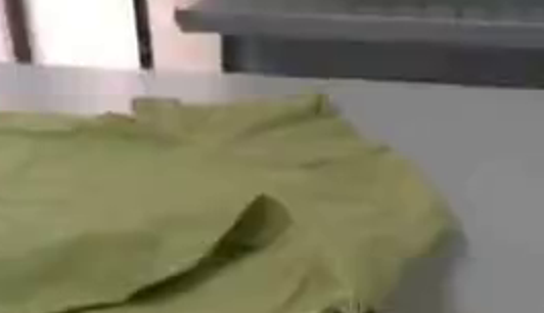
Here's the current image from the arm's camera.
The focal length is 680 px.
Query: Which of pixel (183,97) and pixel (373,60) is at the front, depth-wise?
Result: pixel (183,97)
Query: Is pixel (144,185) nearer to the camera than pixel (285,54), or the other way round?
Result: pixel (144,185)
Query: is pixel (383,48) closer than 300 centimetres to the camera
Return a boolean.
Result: true
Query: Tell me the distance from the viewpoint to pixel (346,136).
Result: 46.5 centimetres
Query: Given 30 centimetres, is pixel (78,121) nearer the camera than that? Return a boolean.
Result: false
